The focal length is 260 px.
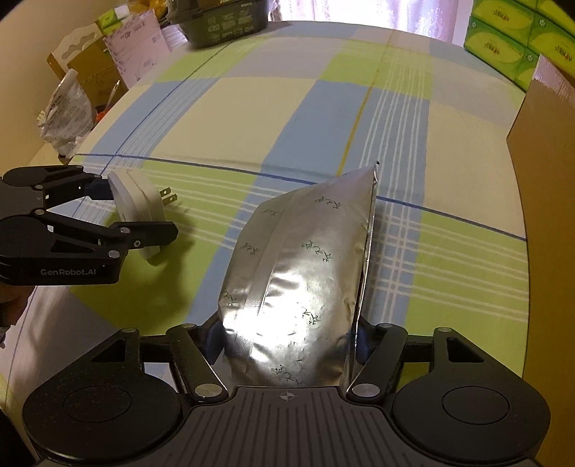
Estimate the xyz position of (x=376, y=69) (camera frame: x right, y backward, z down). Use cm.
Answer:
(12.5, -30.0, -24.9)

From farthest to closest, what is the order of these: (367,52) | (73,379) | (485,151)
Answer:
1. (367,52)
2. (485,151)
3. (73,379)

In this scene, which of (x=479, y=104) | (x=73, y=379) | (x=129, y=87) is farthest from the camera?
(x=129, y=87)

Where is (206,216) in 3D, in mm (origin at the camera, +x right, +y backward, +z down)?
(-69, -223, -28)

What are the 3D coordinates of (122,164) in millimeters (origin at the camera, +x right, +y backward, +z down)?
(-203, -278, -104)

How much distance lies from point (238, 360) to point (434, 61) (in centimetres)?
48.3

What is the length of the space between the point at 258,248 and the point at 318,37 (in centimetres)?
45.6

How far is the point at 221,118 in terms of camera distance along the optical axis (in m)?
0.284

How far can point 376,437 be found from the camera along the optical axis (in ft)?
0.140

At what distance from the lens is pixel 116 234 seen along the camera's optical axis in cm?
14.0

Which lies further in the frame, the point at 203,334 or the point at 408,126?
the point at 408,126

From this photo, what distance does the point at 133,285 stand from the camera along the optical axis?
20.0 centimetres

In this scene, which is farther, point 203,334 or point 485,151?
point 485,151

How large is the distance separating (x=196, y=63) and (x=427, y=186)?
0.433m

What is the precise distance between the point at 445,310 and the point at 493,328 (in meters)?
0.045

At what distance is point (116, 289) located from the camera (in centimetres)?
20.1

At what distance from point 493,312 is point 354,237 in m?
0.138

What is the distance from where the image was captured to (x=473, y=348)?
0.225 ft

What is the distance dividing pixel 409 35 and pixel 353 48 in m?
0.168

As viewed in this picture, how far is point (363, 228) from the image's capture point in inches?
4.83

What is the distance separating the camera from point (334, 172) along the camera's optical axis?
0.737 ft

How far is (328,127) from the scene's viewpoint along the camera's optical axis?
0.827 ft

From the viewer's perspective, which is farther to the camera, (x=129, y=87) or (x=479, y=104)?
(x=129, y=87)
